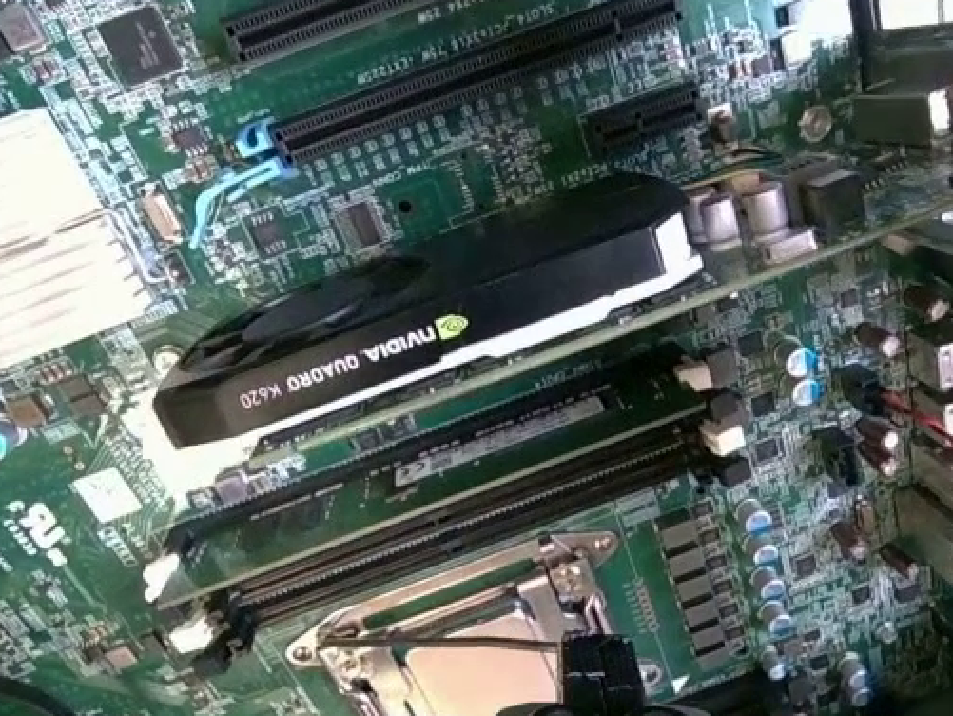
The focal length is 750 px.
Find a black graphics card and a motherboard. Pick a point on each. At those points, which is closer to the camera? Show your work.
Black graphics card: pixel (531, 275), depth ≈ 11.1 cm
Motherboard: pixel (168, 151), depth ≈ 15.8 cm
Comparison: 11.1 < 15.8
Answer: black graphics card
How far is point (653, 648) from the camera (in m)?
0.240
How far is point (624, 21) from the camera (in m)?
0.152
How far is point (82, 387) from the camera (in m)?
0.176
